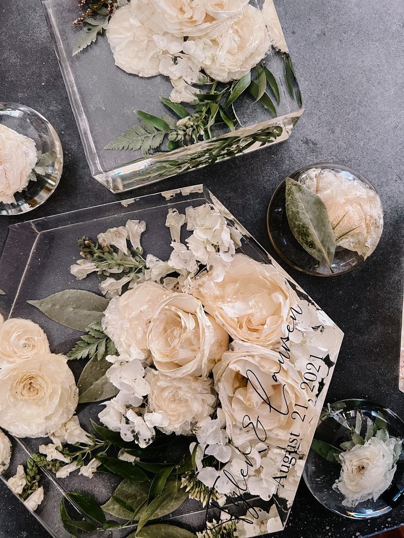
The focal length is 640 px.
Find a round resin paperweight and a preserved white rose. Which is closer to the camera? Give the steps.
Round resin paperweight: pixel (325, 219), depth ≈ 43.0 cm
Preserved white rose: pixel (259, 395), depth ≈ 34.6 cm
Comparison: 34.6 < 43.0
Closer: preserved white rose
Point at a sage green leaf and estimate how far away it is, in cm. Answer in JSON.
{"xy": [310, 221], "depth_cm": 43.2}
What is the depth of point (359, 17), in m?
0.505
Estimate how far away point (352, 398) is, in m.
0.497
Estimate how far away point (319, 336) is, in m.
0.375
